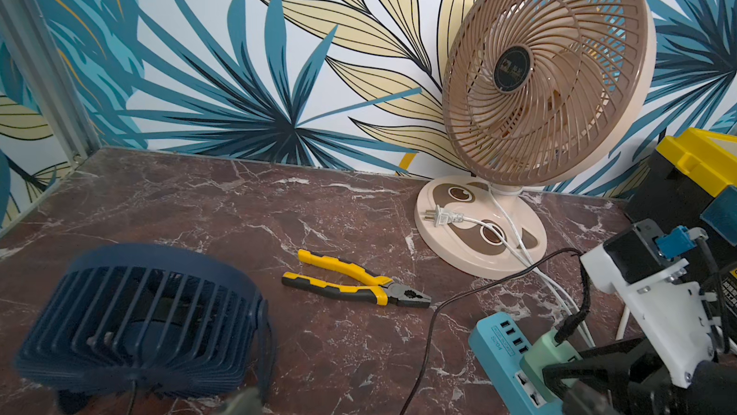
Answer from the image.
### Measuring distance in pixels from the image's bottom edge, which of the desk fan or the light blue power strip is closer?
the light blue power strip

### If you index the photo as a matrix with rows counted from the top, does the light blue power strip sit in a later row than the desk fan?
yes

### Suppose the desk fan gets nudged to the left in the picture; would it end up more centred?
yes

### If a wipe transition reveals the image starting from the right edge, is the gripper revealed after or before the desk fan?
after

